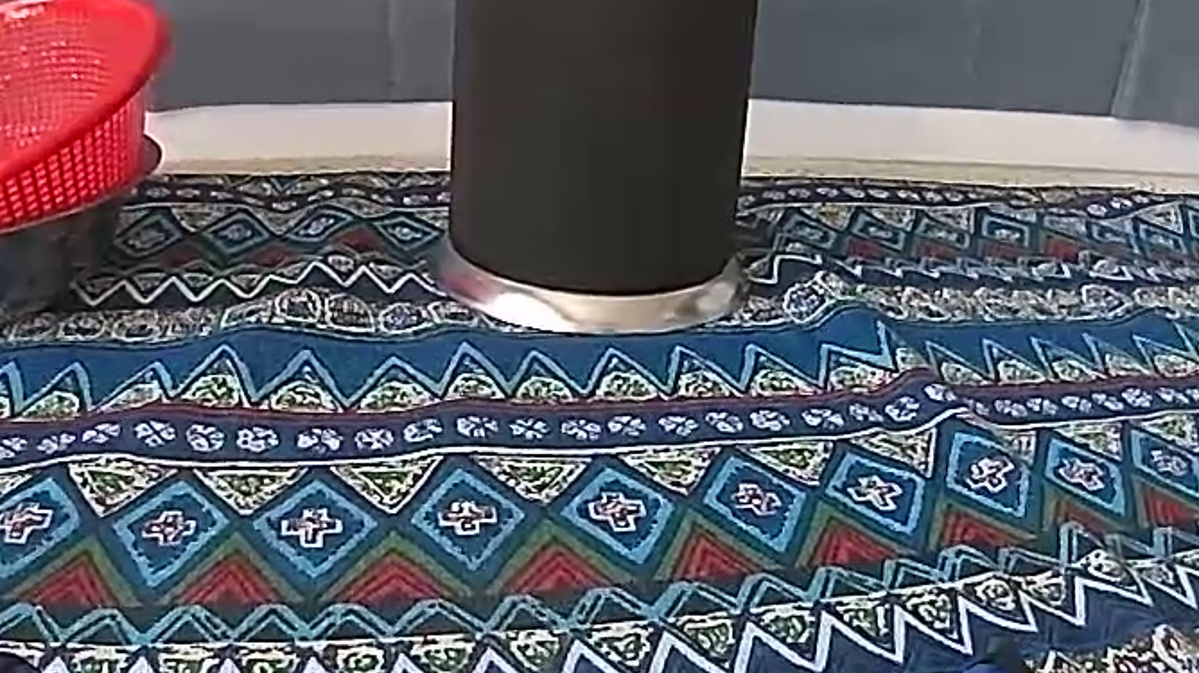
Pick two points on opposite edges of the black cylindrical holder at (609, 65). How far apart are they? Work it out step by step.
True size ≈ 10.2 cm
Edge pixels: (454, 75), (748, 88)
Size in pixels = √((748 − 454)² + (88 − 75)²) = 294 px
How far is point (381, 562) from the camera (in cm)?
25.1
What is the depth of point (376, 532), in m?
0.261
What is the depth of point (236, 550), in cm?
25.1
